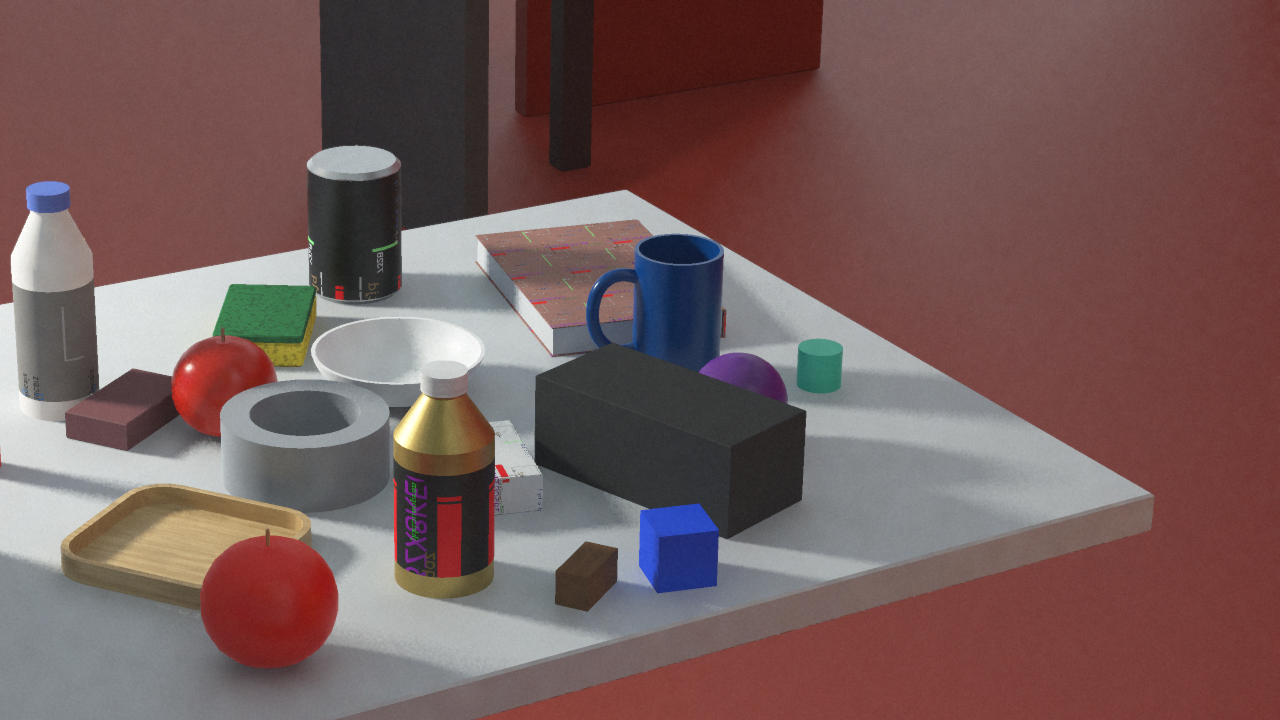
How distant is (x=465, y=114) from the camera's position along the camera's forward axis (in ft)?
14.789

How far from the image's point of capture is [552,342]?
223.2 centimetres

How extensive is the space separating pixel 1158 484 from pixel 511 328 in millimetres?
1855

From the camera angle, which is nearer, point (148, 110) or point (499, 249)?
point (499, 249)

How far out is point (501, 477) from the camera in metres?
1.971

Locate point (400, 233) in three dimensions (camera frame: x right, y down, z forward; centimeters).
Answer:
(-19.0, -10.0, 232.7)

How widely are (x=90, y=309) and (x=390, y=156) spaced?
0.324 m

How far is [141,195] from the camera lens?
4884 millimetres

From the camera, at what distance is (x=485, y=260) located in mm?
2387

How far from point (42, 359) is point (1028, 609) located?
1796 mm

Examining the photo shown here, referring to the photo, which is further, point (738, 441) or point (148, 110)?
point (148, 110)

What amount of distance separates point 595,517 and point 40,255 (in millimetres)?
437

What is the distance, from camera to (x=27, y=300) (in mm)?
2069

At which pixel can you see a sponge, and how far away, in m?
[271, 319], 2.221 m

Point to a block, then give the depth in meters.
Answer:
[678,548], 1.873 meters

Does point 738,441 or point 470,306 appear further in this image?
point 470,306

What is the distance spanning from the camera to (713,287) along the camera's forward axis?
7.068ft

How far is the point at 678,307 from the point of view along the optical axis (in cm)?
214.8

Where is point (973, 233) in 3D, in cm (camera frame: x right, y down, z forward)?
(54.9, -20.8, 481.9)
